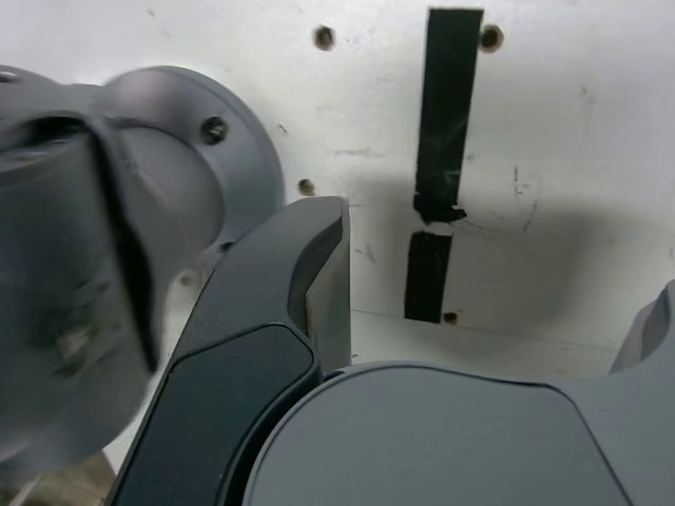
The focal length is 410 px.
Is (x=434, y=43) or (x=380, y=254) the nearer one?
(x=434, y=43)

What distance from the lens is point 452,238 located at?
19.6 cm

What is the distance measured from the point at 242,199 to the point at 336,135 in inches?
2.22

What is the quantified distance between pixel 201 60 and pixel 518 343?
0.210 metres

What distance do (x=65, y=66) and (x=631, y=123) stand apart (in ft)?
0.814

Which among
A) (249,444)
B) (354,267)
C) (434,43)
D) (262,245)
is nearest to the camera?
(249,444)

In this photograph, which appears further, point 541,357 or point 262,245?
point 541,357

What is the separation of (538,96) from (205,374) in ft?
0.511

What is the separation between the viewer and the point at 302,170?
7.71 inches

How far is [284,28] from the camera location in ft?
0.540

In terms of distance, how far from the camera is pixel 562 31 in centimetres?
14.4

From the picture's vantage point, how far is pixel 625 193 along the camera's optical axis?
0.168 m

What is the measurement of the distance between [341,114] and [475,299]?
0.114m

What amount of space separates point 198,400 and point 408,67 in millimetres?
146

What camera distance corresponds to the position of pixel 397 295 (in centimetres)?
22.2

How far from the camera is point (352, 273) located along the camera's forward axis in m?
0.221

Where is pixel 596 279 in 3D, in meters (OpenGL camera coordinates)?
(0.123, -0.012, -0.191)

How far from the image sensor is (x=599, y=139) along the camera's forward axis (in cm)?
16.0

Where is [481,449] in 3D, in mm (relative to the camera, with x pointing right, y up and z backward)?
(19, -25, -52)

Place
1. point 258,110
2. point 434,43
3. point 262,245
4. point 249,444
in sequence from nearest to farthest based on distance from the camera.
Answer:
point 249,444
point 262,245
point 434,43
point 258,110

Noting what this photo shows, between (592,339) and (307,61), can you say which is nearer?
(307,61)

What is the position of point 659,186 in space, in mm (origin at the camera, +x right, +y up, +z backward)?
(131, 27, -164)

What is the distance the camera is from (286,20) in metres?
0.163
